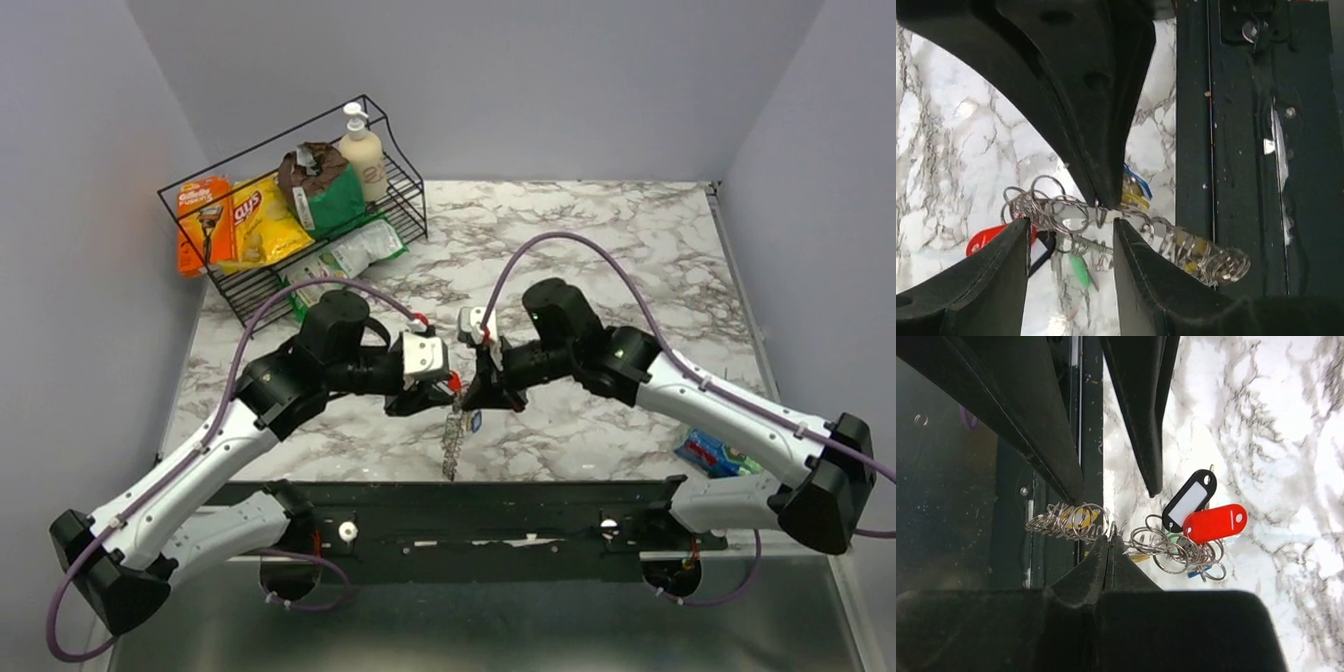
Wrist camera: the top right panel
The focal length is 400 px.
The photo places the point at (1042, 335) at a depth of 35.2 cm.
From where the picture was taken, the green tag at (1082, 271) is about 37.0 cm away.
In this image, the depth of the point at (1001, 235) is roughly 12.0 cm.
